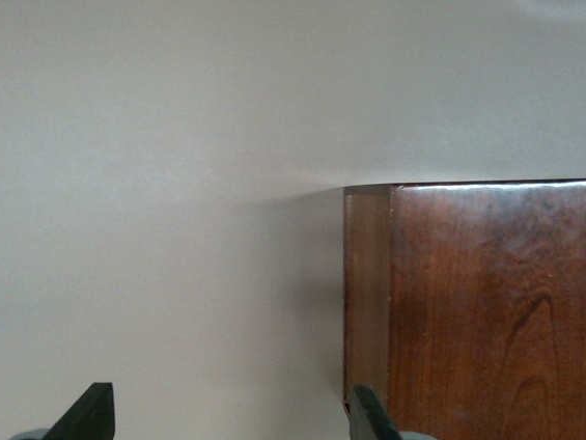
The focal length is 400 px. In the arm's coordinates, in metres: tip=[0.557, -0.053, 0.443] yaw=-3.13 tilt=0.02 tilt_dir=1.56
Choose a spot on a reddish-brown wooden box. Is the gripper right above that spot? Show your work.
Reddish-brown wooden box: pixel (482, 323)
Spot straight below the gripper: (251, 262)
Offset right in the picture: about 0.239 m
Offset up in the picture: about -0.041 m
Picture right, in the arm's axes = (cos(yaw), sin(yaw)) = (cos(-3.13), sin(-3.13)) = (-1.000, -0.012)
Picture up, in the arm's axes = (-sin(yaw), cos(yaw)) = (0.012, -1.000)
Move = offset right * picture right + offset up * picture up = 0.239 * (-1.000, -0.012) + (-0.041) * (0.012, -1.000) = (-0.239, 0.038) m
Target = tip + move = (0.557, -0.053) + (-0.239, 0.038) = (0.318, -0.015) m
Length of the move = sqrt((-0.239)^2 + 0.038^2) = 0.242 m
Lined up (within 0.02 m)? 0.242 >= 0.02, so no
